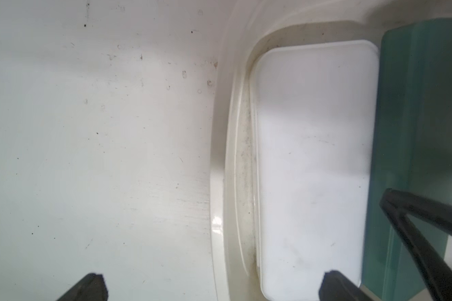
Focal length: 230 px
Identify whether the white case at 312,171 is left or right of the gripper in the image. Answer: right
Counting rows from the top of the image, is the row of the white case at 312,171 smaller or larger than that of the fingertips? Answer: smaller
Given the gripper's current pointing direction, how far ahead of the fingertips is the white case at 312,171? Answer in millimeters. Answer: 90 mm
